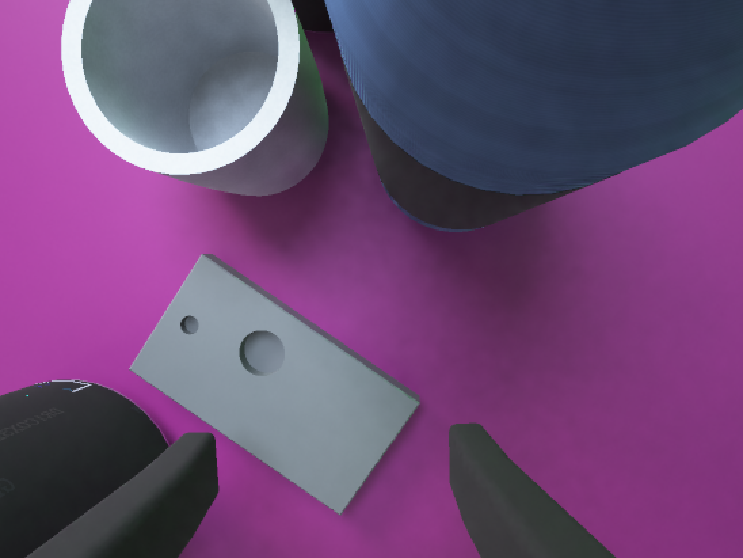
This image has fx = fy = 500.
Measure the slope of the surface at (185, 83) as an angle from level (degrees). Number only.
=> 86
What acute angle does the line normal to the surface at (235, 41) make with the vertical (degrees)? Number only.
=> 86
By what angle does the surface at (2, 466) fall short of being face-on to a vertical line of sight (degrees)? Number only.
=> 90
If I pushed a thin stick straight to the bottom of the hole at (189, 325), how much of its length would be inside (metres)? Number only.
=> 0.003
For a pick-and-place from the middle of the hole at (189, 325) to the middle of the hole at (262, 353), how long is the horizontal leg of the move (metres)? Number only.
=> 0.024
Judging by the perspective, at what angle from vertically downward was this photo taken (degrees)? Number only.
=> 4
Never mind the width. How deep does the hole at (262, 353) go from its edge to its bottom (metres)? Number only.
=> 0.005
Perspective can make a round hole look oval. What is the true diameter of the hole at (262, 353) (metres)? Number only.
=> 0.014
